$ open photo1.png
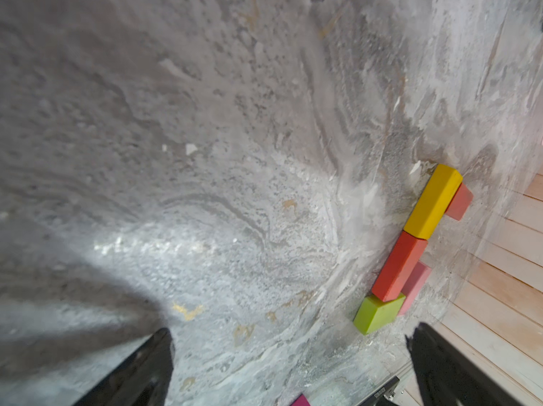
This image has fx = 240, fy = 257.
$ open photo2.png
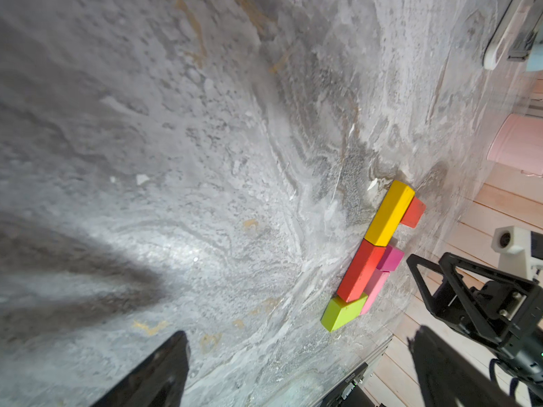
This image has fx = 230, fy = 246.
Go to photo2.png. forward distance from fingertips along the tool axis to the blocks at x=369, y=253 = 113 millimetres
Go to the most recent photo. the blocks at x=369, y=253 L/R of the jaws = right
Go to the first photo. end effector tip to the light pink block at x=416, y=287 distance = 213 millimetres
